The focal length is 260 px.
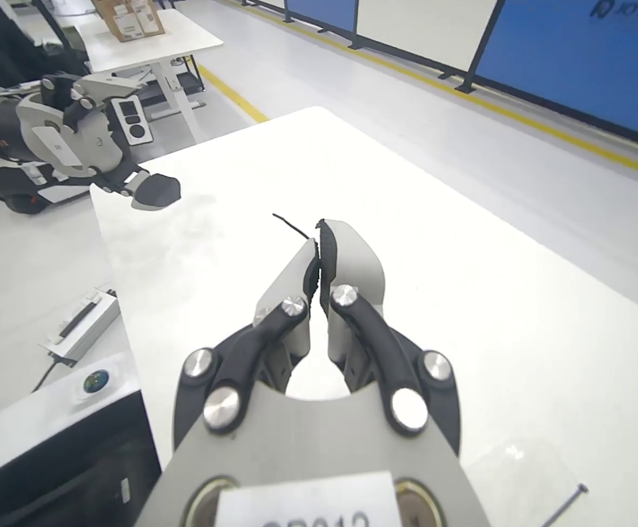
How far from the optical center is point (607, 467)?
0.256 metres

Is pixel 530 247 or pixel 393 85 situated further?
pixel 393 85

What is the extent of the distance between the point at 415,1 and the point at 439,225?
105.13 inches

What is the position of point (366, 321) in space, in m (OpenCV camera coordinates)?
(0.016, 0.018, 0.081)

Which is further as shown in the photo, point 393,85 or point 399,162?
point 393,85

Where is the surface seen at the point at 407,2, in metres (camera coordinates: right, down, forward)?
(0.781, -2.294, 1.888)

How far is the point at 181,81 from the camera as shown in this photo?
203.2 centimetres

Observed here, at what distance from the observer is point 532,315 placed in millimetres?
334

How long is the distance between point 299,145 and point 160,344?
18.50 inches

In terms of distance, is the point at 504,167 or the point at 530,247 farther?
the point at 504,167

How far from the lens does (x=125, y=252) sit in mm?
405

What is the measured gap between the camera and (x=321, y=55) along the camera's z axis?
2.371 metres

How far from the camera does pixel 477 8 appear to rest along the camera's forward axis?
1577 mm

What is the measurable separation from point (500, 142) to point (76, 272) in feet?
8.544

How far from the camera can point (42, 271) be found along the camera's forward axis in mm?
1284

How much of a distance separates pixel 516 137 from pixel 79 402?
243.2cm

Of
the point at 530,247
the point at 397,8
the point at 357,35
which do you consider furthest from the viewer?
the point at 357,35

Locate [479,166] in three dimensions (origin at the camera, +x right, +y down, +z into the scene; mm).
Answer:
(1015, -617, 1445)

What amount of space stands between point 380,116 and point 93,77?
197.1 cm

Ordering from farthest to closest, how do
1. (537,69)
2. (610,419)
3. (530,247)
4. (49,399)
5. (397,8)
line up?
(397,8) > (537,69) > (49,399) > (530,247) > (610,419)

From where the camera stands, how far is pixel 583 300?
0.339 metres

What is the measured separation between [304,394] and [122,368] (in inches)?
22.30

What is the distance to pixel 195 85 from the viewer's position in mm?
2038
